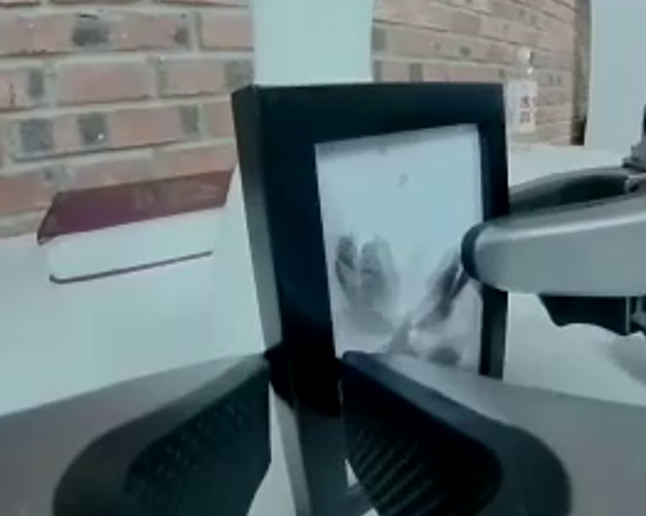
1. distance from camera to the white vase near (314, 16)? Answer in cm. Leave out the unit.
11.0
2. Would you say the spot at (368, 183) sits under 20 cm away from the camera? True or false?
True
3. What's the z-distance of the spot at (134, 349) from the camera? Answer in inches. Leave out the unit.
9.0
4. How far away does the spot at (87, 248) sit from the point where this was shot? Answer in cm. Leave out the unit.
28.6
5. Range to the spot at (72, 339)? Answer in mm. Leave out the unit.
231
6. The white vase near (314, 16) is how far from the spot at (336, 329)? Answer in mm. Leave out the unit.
105
